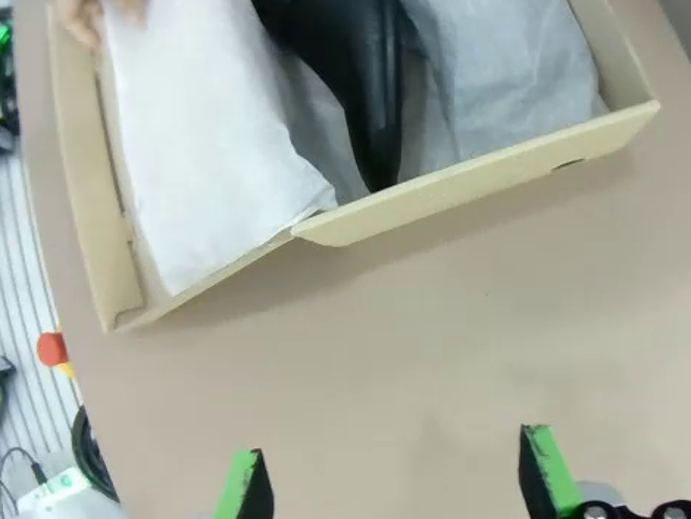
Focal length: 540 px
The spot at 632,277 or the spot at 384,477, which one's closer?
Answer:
The spot at 632,277.
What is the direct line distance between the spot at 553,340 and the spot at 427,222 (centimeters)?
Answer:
Roughly 12.4 cm.
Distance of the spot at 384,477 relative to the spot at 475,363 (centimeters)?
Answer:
Roughly 11.8 cm.
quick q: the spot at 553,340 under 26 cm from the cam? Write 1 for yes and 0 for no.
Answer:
0
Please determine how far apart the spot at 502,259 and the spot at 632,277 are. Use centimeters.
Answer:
Roughly 9.4 cm.
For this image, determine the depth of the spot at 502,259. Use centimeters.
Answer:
Roughly 36.6 cm.
